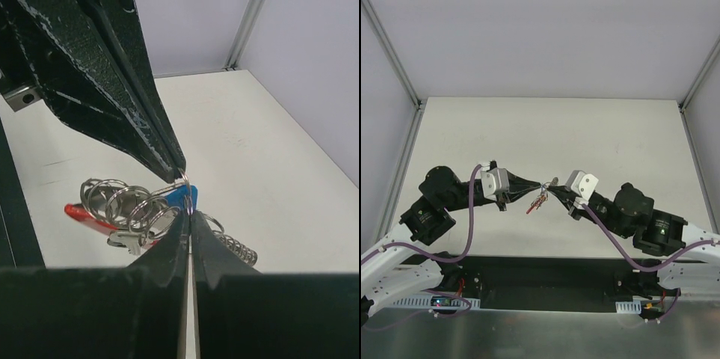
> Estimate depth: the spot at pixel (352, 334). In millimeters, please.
29
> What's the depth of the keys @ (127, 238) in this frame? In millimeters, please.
141
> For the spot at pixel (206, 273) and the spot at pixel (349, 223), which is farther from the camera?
spot at pixel (349, 223)
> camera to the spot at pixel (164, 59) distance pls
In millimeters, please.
831
